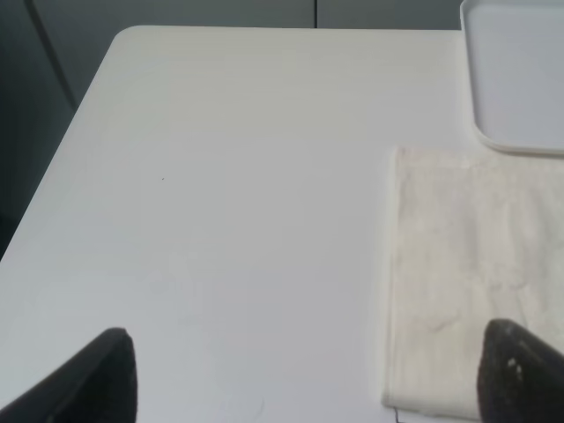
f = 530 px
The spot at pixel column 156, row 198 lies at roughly 50 centimeters from the camera.
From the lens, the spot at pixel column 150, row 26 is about 68 centimeters away.
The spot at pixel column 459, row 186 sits 50 centimeters from the camera.
